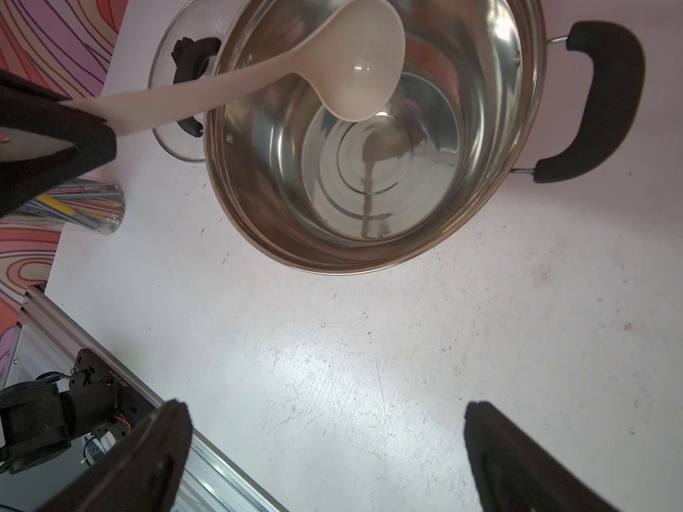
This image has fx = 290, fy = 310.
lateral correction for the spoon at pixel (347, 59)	right
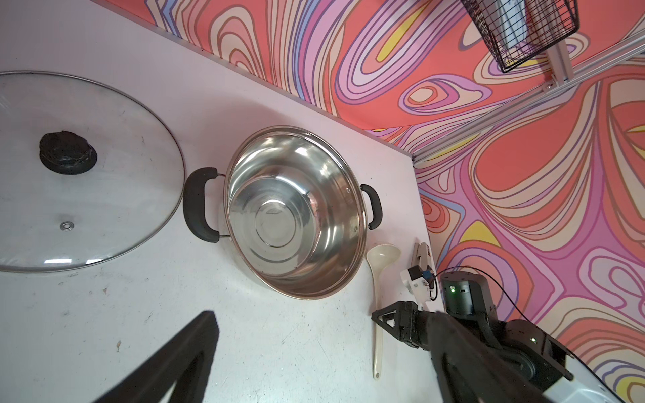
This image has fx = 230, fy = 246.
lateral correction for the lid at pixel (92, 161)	left
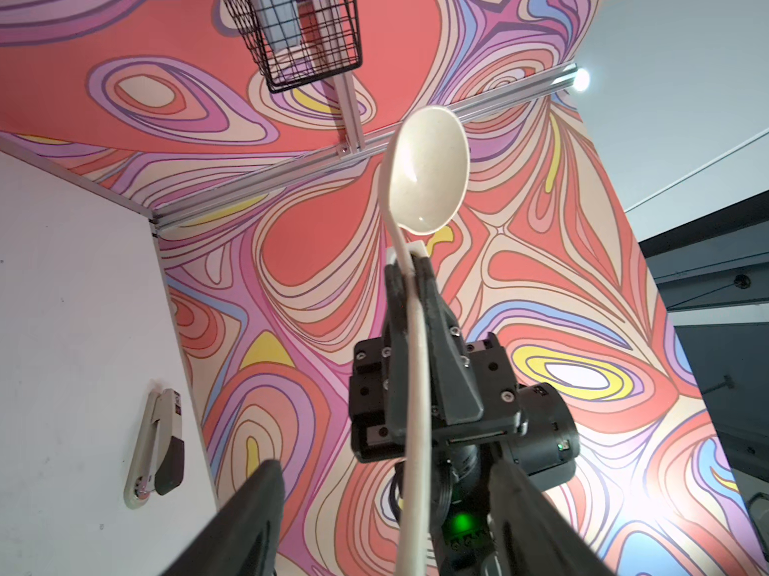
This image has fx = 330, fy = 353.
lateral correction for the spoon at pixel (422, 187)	right
